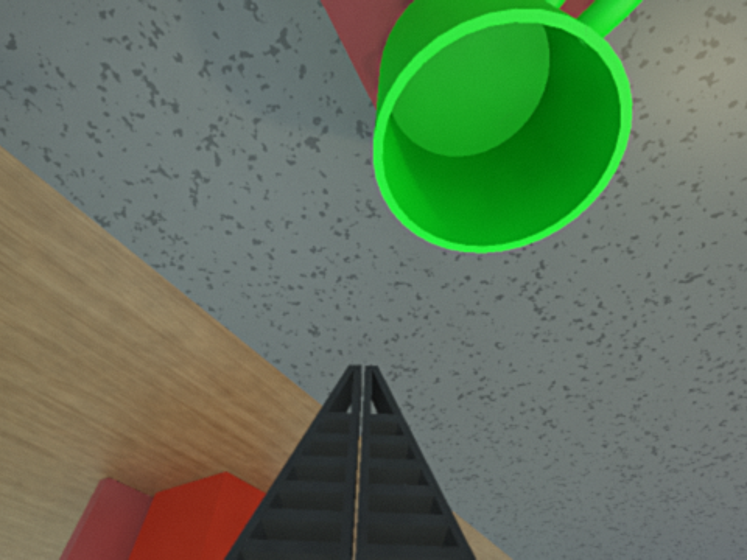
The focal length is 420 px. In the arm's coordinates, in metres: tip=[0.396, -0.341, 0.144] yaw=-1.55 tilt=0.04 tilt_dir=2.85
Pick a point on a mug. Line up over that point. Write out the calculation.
Mug: pixel (498, 119)
Where the gripper would land: (378, 149)
Gap right in the image: about 0.059 m
Gap up in the image: about 0.021 m
Image right, in the arm's axes = (cos(yaw), sin(yaw)) = (cos(-1.55), sin(-1.55)) = (0.021, -1.000)
Image up, in the arm's axes = (-sin(yaw), cos(yaw)) = (1.000, 0.021)
Move = gap right * image right + gap up * image up = 0.059 * (0.021, -1.000) + 0.021 * (1.000, 0.021) = (0.022, -0.059) m
Target = tip + move = (0.396, -0.341) + (0.022, -0.059) = (0.418, -0.400) m
Distance to move = sqrt(0.022^2 + (-0.059)^2) = 0.063 m
Lined up already (within 0.02 m)? 0.063 >= 0.02, so no
